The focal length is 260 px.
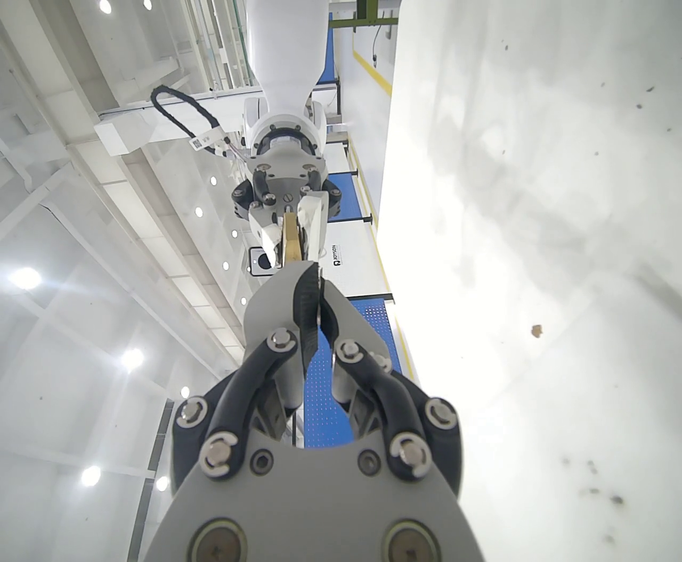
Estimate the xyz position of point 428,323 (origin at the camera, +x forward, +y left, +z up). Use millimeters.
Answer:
(477, -199, -74)

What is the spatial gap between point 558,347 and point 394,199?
49.0cm

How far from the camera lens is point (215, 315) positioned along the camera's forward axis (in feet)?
15.938

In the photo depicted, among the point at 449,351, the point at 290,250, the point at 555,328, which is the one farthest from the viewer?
the point at 449,351

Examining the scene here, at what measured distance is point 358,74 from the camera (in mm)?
3621

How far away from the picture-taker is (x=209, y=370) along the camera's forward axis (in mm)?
4867

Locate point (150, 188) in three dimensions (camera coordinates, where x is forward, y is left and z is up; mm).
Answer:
(3536, 2459, 1362)

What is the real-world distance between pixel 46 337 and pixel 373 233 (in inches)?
151.64

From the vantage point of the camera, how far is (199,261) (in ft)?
14.756

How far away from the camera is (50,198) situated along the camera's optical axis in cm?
243.6

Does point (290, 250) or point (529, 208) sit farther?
point (529, 208)

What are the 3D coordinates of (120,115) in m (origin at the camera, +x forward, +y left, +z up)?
(2.867, 2.439, 2.028)

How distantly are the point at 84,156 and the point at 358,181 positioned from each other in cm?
384.7

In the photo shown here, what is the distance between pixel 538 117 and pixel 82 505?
4.256 m

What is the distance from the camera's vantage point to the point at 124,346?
3.121m

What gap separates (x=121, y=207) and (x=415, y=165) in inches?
160.42

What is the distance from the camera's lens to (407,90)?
46.2cm

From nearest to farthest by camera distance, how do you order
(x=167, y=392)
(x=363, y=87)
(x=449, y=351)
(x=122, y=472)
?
(x=449, y=351), (x=122, y=472), (x=363, y=87), (x=167, y=392)

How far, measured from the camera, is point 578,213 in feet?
0.566

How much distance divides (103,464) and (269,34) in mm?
4133

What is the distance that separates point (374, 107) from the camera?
121.02 inches

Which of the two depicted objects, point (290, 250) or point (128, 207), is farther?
point (128, 207)
